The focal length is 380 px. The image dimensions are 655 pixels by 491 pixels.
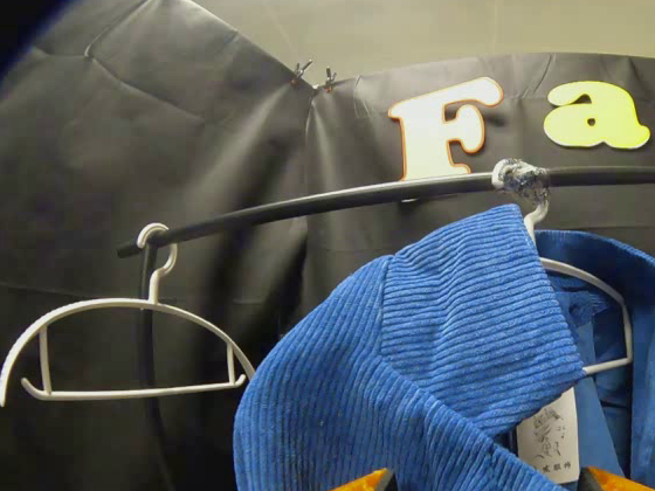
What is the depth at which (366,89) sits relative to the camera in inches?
34.85

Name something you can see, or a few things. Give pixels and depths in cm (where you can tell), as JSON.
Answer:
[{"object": "blue corduroy shirt", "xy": [427, 389], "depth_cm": 13.5}, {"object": "black rail", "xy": [322, 202], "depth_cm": 30.7}, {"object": "empty white hanger", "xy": [123, 343]}]

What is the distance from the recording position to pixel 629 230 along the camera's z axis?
0.480 metres

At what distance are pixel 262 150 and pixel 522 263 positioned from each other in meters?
0.721

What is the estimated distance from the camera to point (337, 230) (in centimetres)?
77.4

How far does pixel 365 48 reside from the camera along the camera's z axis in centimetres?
170.5

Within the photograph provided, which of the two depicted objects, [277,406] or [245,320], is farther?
[245,320]

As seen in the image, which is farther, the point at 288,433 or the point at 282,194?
the point at 282,194

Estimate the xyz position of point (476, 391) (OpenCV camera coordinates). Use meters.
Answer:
(0.053, 0.062, 0.120)

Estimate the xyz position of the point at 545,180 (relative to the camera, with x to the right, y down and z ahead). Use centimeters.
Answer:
(15.7, -6.1, 24.2)

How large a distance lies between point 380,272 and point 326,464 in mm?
103

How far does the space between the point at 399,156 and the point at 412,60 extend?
1.336 meters

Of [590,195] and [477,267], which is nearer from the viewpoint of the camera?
[477,267]

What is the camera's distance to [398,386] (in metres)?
0.138

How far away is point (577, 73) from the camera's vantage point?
0.628m

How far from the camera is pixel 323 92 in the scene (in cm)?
95.5

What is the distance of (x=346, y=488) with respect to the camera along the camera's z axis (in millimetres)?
113

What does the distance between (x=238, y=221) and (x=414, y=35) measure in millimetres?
1736
